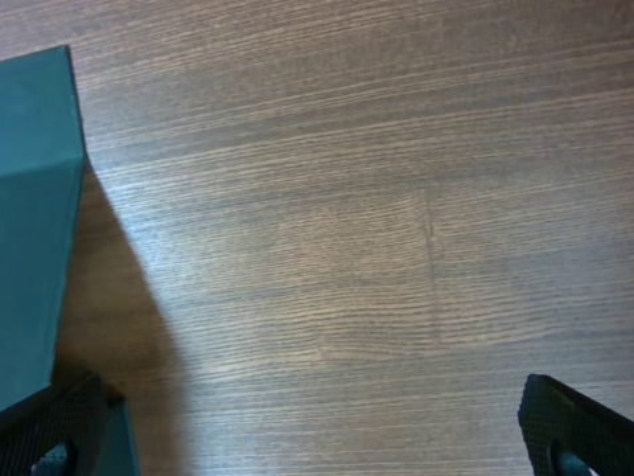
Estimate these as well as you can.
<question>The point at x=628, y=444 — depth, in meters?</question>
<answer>0.06 meters</answer>
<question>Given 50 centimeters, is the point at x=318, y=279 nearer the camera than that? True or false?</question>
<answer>true</answer>
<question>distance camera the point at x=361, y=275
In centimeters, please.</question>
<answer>27 centimeters</answer>
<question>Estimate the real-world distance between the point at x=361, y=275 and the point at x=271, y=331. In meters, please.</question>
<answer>0.07 meters</answer>
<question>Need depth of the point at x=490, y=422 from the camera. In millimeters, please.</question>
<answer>267 millimeters</answer>
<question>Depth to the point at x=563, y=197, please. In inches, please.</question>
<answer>10 inches</answer>
